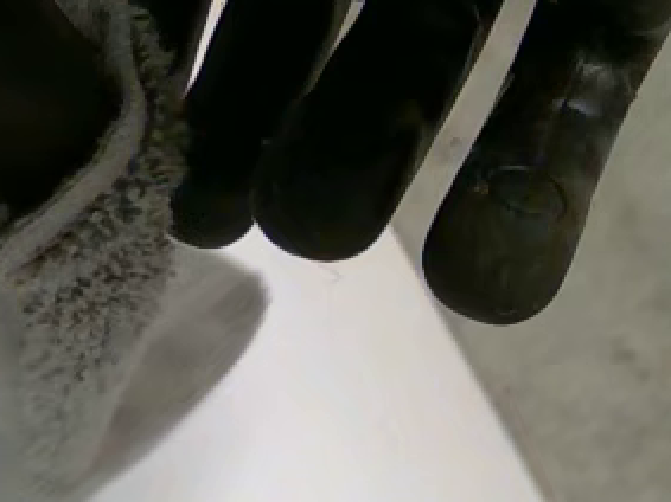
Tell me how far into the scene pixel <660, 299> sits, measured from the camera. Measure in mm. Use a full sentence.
Seen from the camera, pixel <660, 299> lies at a depth of 690 mm.
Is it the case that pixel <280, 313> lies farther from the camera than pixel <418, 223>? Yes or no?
no
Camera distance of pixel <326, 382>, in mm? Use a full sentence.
The camera is separated from pixel <326, 382> by 556 mm.
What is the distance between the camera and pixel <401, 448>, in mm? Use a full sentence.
Measured from the camera, pixel <401, 448> is 590 mm away.
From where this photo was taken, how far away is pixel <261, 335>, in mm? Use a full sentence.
In camera coordinates, pixel <261, 335> has a depth of 525 mm.
